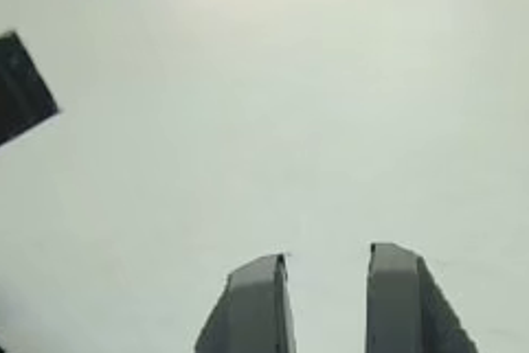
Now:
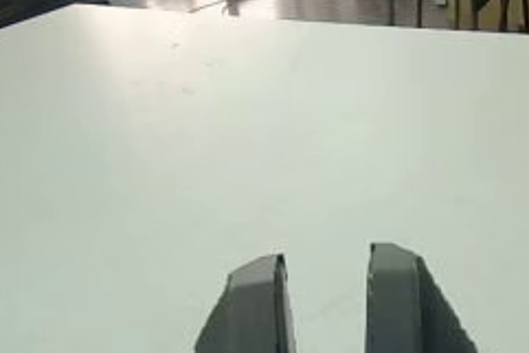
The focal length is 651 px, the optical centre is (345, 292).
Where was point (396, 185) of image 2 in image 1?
[457, 137]
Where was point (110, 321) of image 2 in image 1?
[138, 211]
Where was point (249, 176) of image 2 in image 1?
[307, 90]
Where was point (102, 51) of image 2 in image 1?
out of view
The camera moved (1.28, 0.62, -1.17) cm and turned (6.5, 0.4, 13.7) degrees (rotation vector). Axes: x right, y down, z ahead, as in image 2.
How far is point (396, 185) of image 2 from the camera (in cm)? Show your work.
Same point in image 1: (457, 137)
Lens distortion: small
Corrected for the turn = (457, 137) rotated by (-6.5, -0.4, -13.7) degrees = (420, 192)
Disparity in x = 420 - 396 = 24 px
Pixels from centre = 420 - 345 = 75 px
Depth = (focal length × move right - pixels from centre × move ahead) / disparity = (651 × 1.28 - 75 × (-1.17)) / 24 = (833.28 - (-87.75)) / 24 = 921.03 / 24 = 38.4 cm
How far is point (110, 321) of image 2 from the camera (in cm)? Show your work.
Same point in image 1: (138, 211)
Lens distortion: small
Corrected for the turn = (138, 211) rotated by (-6.5, -0.4, -13.7) degrees = (129, 336)
Disparity in x = 129 - 110 = 19 px
Pixels from centre = 129 - 345 = -216 px
Depth = (focal length × move right - pixels from centre × move ahead) / disparity = (651 × 1.28 - (-216) × (-1.17)) / 19 = (833.28 - 252.72) / 19 = 580.56 / 19 = 30.6 cm
